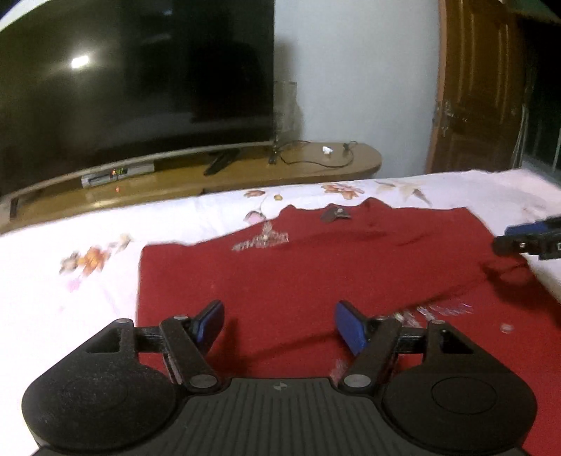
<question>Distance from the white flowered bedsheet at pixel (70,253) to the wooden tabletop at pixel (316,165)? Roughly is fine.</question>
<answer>~74 cm.</answer>
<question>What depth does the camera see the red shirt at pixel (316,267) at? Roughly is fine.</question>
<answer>~25 cm.</answer>
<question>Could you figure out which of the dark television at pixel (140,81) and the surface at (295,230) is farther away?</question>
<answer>The dark television at pixel (140,81).</answer>
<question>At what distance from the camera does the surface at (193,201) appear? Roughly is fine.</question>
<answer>~38 cm.</answer>
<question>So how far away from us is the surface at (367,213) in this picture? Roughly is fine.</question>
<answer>~34 cm.</answer>
